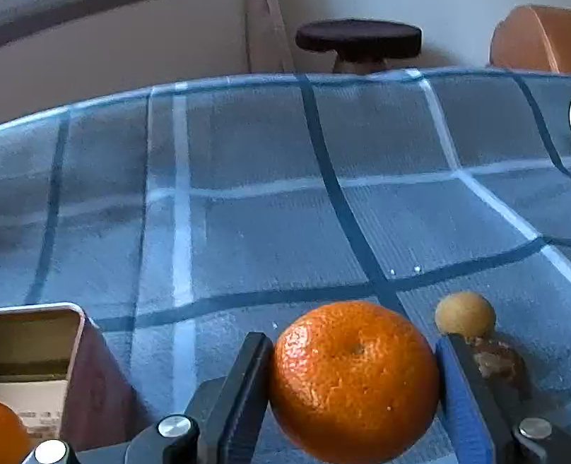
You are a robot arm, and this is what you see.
lens-to-spot at x=149, y=205 distance (inches) = 11
the spot at x=353, y=354 camera distance (inches) = 4
the spot at x=513, y=354 camera distance (inches) = 6
estimated 3D distance, the spot at x=149, y=205 to the spot at x=468, y=128 (inches) = 10
3D distance between the spot at x=353, y=354 and the spot at x=343, y=121 (inches) = 10
depth reading for the spot at x=343, y=121 (inches) = 13
